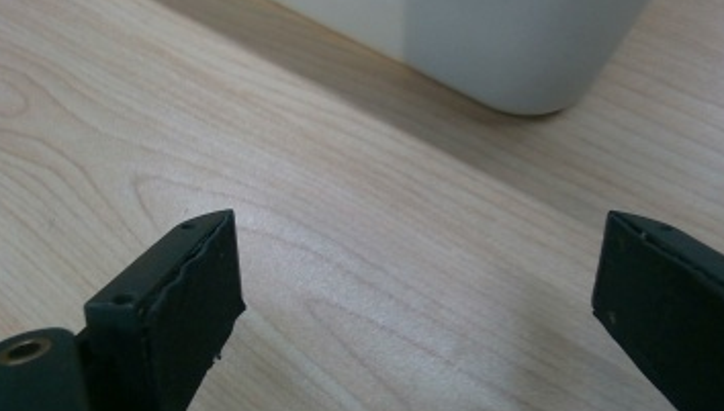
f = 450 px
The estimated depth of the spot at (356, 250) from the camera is 12.6cm.
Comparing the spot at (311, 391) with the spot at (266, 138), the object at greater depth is the spot at (266, 138).
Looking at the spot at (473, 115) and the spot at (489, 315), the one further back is the spot at (473, 115).
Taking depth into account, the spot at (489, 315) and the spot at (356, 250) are 4.0cm apart.
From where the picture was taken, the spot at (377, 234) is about 12.8cm away.
